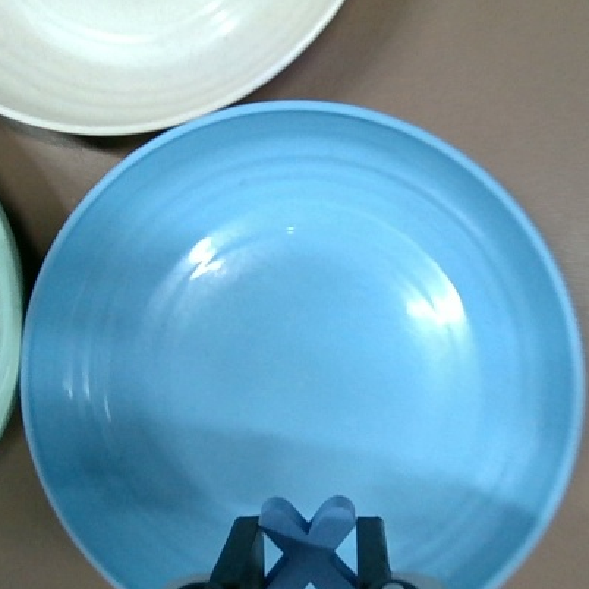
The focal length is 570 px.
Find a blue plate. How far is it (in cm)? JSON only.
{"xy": [299, 304], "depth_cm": 21.8}
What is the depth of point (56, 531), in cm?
23.9
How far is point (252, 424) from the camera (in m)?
0.22
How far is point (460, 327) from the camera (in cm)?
21.4
